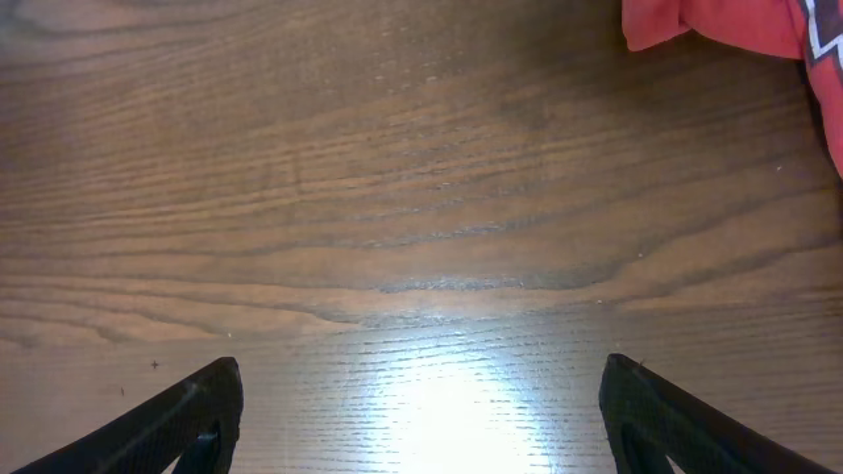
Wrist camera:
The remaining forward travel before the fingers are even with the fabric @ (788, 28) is 12.7 cm.
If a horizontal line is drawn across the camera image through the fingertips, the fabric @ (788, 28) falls above it.
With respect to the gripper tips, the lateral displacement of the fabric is 15.5 cm right.
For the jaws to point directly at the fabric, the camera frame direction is up.
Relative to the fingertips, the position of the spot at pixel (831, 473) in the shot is lower.
